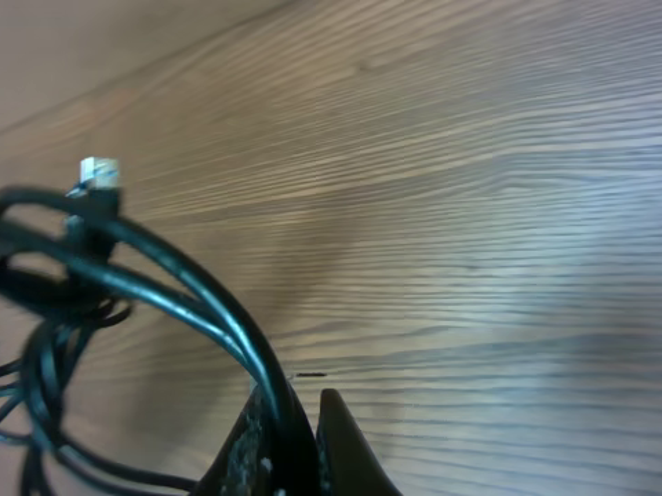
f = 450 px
**Compute the depth of point <570, 69> in camera coordinates.**
It's 251 mm away.

**camera to point <519, 210> distance pls**
261 mm, roughly.

**Work out how far point <197, 150> is from the camera's viewpoint.**
Close to 408 mm.

**I'm trying to figure out if point <206, 88> or point <610, 185> is closer to the camera. Which?**
Point <610, 185>, it seems.

**How far back from the lens is point <254, 281>?**
Roughly 362 mm from the viewpoint.

**I need the actual distance from point <519, 210> to point <610, 185>, not the on-screen one.**
46 mm or so.

**What's the distance to point <419, 175> from the camera position?**
Close to 293 mm.

